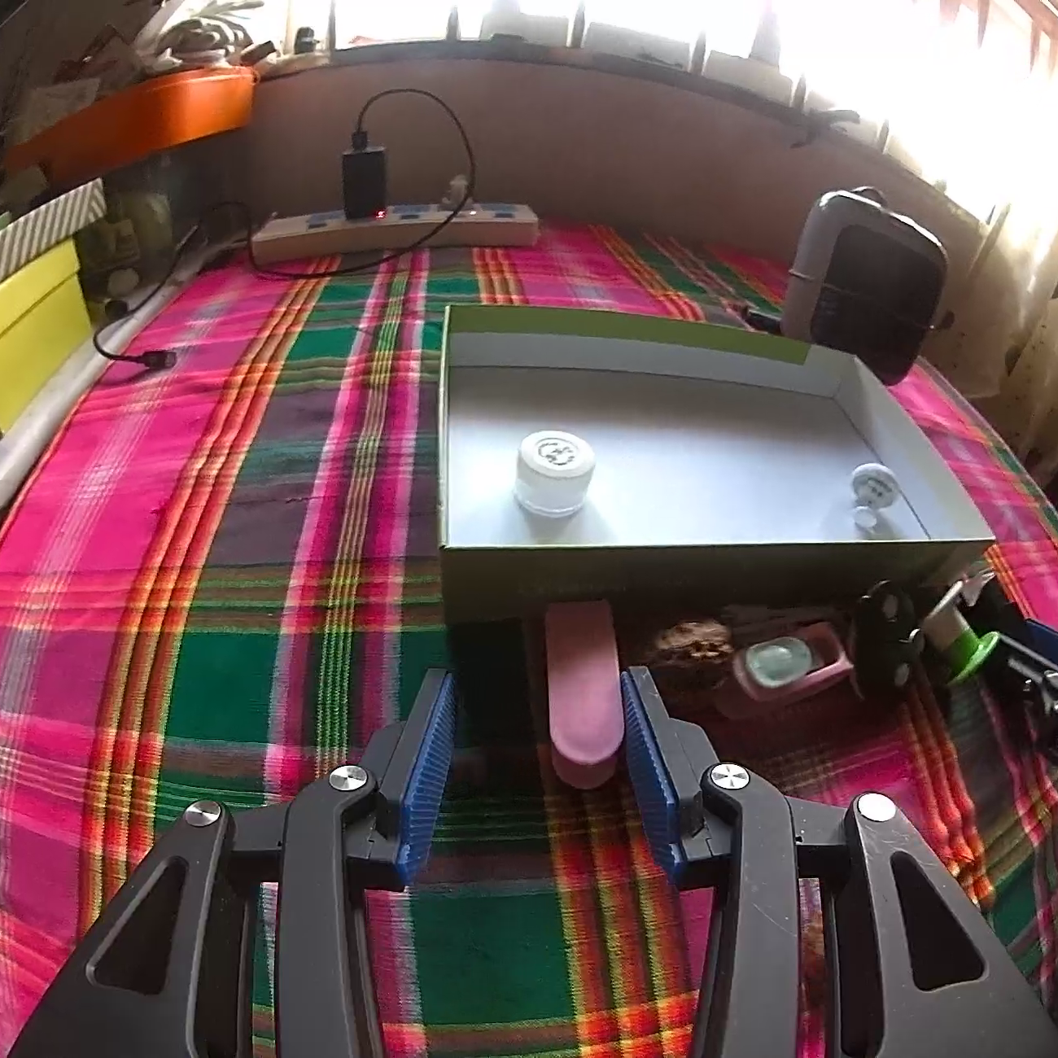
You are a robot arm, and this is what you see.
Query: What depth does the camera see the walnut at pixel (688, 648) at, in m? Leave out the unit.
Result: 0.122
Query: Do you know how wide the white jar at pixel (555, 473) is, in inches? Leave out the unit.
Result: 1.0
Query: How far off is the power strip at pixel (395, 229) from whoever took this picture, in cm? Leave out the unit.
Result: 34.7
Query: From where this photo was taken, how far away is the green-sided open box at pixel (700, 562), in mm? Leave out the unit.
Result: 135
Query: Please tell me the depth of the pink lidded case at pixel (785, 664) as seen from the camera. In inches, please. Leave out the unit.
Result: 5.0
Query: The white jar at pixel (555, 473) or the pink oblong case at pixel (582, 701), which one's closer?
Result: pink oblong case
